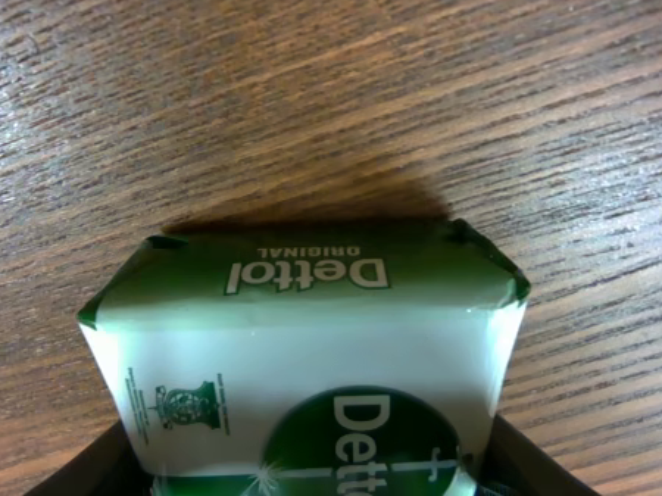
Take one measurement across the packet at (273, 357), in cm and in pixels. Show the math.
Real size ~ 5.1 cm
Opposite edges: (96, 357), (508, 357)
Size in pixels = 508 - 96 = 412 px
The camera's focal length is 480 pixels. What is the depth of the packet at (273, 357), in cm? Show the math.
Distance = focal length * real size / size in pixels = 480 * 5.1 / 412 = 5.9 cm
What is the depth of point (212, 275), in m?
0.061
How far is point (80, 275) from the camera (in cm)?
8.4
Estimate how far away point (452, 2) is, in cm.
6.6
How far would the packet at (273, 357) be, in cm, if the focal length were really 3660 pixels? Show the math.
Distance = focal length * real size / size in pixels = 3660 * 5.1 / 412 = 45.3 cm
